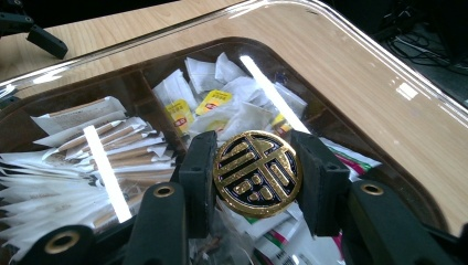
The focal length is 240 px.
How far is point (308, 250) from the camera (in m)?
0.157
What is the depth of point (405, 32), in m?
1.595
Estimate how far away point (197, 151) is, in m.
0.086
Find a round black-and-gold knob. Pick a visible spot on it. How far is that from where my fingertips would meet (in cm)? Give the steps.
Where the fingertips would meet: at (252, 146), depth ≈ 11.2 cm
Round black-and-gold knob: at (256, 172), depth ≈ 9.0 cm
Forward = object depth - fingertip depth = 9.0 - 11.2 = -2.2 cm
Right of the fingertips ≈ 0.0 cm
Down from the fingertips ≈ 0.9 cm
Total distance = √(forward² + right² + down²) = √((-2.2)² + 0.0² + 0.9²) = 2.4 cm
